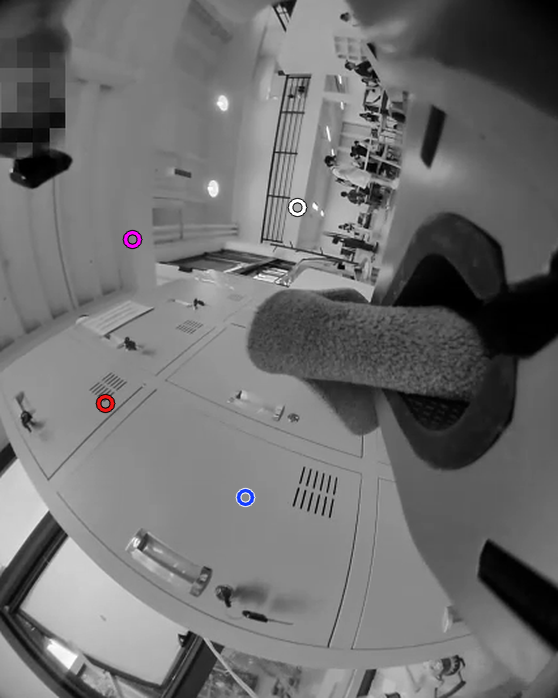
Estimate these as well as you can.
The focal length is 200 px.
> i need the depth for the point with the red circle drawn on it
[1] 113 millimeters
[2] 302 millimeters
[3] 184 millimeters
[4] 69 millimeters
2
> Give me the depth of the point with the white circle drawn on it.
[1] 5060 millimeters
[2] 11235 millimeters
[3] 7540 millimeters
1
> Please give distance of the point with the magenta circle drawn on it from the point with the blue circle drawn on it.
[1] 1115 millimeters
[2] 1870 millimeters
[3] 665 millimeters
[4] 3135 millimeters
2
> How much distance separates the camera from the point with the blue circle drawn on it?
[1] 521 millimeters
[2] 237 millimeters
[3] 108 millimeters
2
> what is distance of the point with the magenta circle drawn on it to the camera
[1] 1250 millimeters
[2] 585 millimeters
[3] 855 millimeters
1
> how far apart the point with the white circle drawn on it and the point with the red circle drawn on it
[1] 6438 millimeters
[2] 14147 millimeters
1
